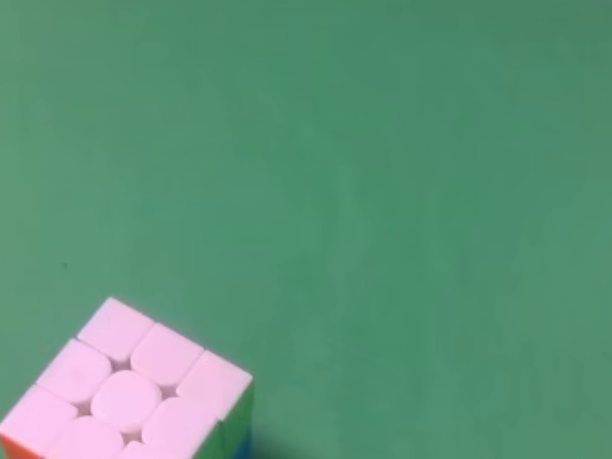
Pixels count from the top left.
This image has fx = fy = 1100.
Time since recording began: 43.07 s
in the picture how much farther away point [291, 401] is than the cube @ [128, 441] 2.7 in
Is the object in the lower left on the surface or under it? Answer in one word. On
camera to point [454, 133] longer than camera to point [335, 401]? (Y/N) Y
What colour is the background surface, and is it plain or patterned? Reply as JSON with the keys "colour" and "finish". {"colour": "green", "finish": "plain"}
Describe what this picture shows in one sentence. A puzzle cube with pale pink tiles on top sits at the lower left of an otherwise empty green surface, partly cut off by the edge of the picture.
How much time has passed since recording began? 43.07 seconds
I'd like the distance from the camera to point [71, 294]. 16.7 in
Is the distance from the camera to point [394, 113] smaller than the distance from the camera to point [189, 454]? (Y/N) N
